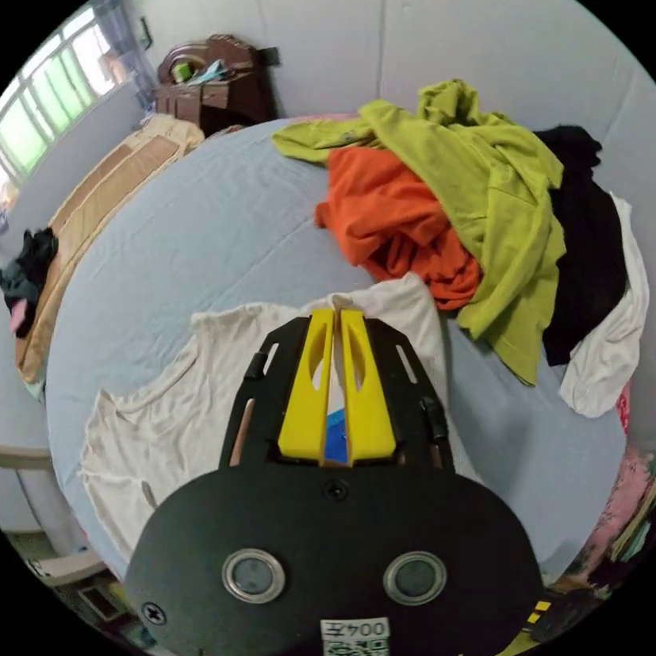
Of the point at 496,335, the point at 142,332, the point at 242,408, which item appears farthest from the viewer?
the point at 142,332

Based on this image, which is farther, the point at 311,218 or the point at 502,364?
the point at 311,218

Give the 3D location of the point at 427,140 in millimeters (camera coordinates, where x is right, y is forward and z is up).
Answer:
(126, 204, 237)

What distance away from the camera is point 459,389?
240mm

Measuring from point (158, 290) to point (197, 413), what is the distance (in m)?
0.205

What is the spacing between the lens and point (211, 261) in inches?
12.00

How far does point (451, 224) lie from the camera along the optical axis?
0.196 meters

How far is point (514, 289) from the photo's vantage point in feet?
0.558

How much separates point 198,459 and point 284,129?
0.600 m

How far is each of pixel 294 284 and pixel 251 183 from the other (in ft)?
0.792

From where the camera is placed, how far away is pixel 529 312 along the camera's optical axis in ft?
0.639

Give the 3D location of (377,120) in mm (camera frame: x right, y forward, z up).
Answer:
(66, 224, 289)

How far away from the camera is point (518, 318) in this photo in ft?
0.666

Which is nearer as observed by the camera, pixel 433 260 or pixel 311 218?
pixel 433 260

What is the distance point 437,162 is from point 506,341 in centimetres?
23.5

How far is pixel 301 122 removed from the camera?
348 millimetres

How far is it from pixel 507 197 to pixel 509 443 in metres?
0.303

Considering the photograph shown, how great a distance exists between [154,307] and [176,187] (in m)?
0.298

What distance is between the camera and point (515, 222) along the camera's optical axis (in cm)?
16.7

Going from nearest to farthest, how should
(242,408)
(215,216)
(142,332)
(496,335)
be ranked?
(242,408) < (496,335) < (142,332) < (215,216)

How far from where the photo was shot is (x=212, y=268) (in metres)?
0.301

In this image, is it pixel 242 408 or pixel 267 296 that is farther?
pixel 267 296

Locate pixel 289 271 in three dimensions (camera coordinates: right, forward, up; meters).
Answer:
(-0.052, 0.293, 0.076)
